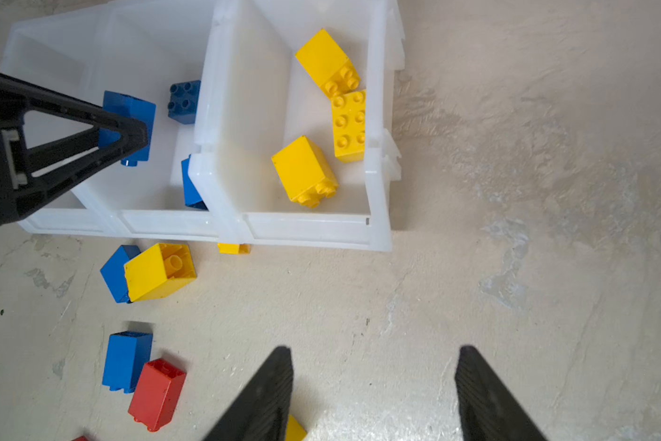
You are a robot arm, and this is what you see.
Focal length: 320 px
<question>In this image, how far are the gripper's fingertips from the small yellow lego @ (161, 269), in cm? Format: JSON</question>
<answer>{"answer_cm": 24.1}</answer>
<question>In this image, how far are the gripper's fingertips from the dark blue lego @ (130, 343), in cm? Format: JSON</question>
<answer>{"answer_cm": 28.5}</answer>
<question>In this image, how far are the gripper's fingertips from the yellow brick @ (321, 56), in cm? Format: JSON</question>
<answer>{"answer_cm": 22.1}</answer>
